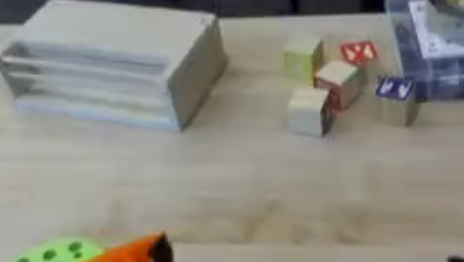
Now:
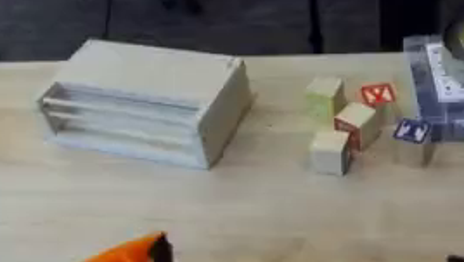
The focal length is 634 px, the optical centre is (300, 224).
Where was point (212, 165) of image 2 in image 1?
[183, 127]
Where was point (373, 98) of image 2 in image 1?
[353, 55]
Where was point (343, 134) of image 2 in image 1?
[323, 92]
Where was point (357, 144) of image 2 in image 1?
[337, 103]
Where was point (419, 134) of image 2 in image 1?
[403, 91]
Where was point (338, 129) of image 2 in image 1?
[317, 87]
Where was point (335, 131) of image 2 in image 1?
[314, 89]
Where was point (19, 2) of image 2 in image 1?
out of view
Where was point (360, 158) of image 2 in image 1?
[341, 118]
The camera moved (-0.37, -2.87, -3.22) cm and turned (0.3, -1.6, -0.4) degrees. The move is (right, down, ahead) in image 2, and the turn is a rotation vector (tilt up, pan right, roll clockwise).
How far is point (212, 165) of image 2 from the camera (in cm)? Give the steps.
Same point in image 1: (183, 127)
Lens distortion: small
Corrected for the turn = (183, 127) rotated by (-0.3, 1.6, 0.4) degrees = (202, 130)
Disparity in y = 130 - 165 = -35 px
Pixels from centre = 130 - 224 = -94 px
Depth = (focal length · move down - pixels from centre · move ahead) / disparity = (634 · (-2.87) - (-94) · (-3.22)) / (-35) = (-1819.58 - 302.68) / (-35) = -2122.26 / (-35) = 60.6 cm
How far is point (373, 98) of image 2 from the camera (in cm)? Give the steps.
Same point in image 1: (353, 55)
Lens distortion: small
Corrected for the turn = (353, 55) rotated by (-0.3, 1.6, 0.4) degrees = (372, 59)
Disparity in y = 59 - 98 = -39 px
Pixels from centre = 59 - 224 = -165 px
Depth = (focal length · move down - pixels from centre · move ahead) / disparity = (634 · (-2.87) - (-165) · (-3.22)) / (-39) = (-1819.58 - 531.3) / (-39) = -2350.88 / (-39) = 60.3 cm
